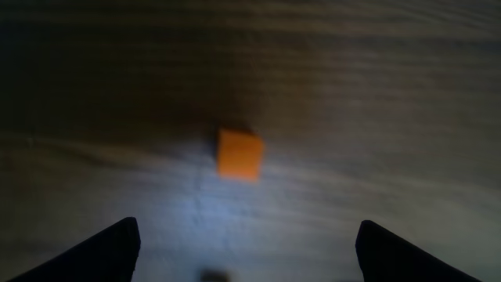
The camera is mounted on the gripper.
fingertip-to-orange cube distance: 6.7 cm
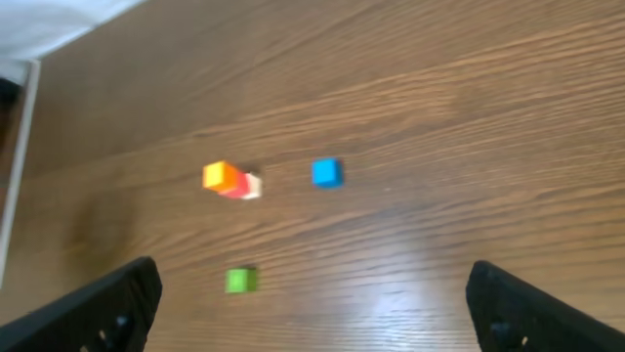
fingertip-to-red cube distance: 30.6 cm
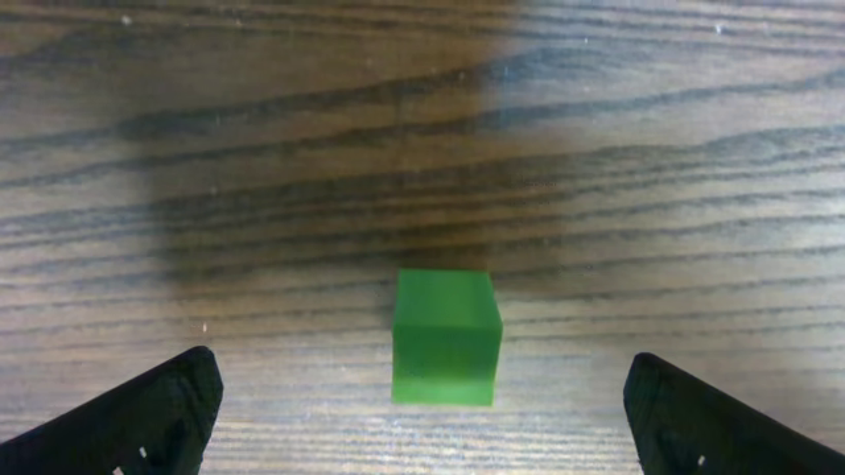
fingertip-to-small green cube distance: 1.1 cm
